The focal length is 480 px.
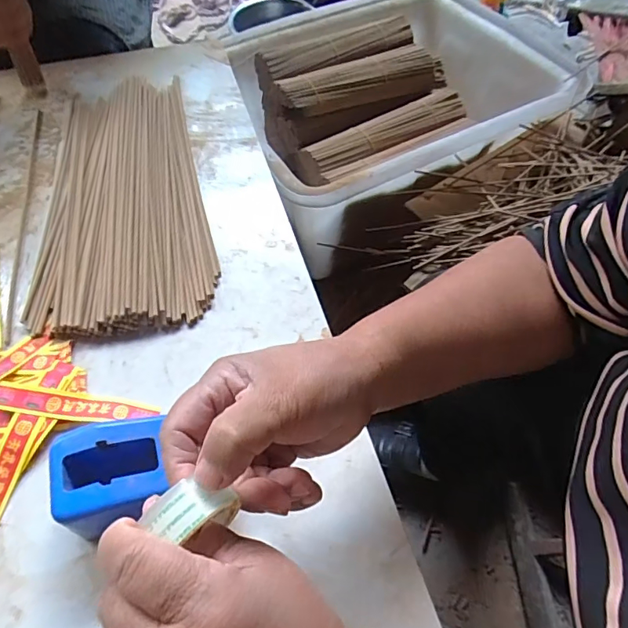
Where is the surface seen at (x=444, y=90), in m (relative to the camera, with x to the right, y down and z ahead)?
(0.242, -0.419, 0.883)

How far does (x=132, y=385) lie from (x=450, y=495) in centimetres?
54.9

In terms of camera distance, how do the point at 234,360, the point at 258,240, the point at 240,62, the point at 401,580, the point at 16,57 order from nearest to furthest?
the point at 234,360 < the point at 401,580 < the point at 258,240 < the point at 16,57 < the point at 240,62

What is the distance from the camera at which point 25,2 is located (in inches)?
18.86

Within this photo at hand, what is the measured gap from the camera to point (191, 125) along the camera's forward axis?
0.52 metres

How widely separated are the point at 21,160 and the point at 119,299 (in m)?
0.25

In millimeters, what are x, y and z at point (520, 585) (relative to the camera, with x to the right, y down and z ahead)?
(273, 358, 678)

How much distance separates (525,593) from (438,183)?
57.9 centimetres

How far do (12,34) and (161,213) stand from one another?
0.28 m

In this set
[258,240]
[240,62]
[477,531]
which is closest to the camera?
[258,240]

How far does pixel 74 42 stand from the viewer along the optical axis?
2.122ft

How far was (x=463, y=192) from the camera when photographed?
72.5 cm

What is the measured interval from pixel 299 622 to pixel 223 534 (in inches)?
1.82

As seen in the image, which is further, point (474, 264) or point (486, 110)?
point (486, 110)

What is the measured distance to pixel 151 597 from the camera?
0.565 ft

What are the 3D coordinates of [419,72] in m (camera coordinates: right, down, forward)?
(0.195, -0.455, 0.882)

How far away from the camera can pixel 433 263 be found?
0.68 meters

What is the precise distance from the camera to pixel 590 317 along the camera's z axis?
296 millimetres

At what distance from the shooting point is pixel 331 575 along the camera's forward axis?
29.8 cm

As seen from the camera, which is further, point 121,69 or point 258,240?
point 121,69

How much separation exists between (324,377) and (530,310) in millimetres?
151

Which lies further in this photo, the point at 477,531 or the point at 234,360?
the point at 477,531

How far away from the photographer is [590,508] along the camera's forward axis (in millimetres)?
254
